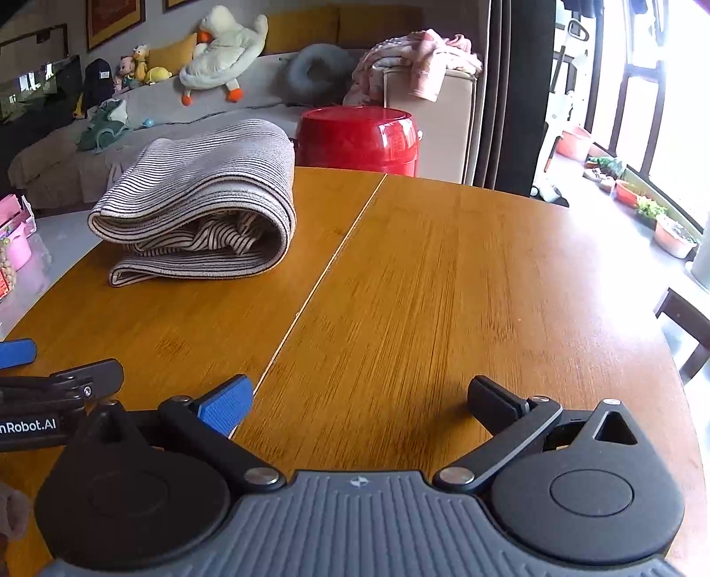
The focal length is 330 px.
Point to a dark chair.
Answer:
[687,315]

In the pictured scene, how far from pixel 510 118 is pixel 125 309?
1.306 m

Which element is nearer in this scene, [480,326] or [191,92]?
[480,326]

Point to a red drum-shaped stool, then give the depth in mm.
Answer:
(360,138), 530 mm

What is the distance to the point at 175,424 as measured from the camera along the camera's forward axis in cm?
7.3

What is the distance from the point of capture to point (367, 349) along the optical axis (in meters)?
0.173

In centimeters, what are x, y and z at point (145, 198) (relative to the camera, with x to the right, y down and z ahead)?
(-15.4, -7.4, 19.3)

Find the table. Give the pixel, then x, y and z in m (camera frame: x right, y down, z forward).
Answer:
(444,289), at (0.055, -0.008, 0.210)

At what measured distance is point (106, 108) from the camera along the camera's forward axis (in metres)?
1.302

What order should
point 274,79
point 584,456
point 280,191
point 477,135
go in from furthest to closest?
point 274,79 → point 477,135 → point 280,191 → point 584,456

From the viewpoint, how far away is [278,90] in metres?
1.239

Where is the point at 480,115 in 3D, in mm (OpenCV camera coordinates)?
(364, -561, 844)

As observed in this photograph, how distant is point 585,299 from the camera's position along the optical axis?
20.3cm

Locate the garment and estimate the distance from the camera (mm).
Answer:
(200, 204), 184 mm

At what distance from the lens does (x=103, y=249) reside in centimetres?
26.1

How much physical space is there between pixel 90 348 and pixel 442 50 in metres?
0.878

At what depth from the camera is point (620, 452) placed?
0.161ft

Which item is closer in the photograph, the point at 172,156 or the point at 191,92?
the point at 172,156

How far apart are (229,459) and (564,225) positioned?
34.8cm

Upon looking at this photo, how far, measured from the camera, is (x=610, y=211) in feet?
5.356

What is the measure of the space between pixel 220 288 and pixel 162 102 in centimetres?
185.1
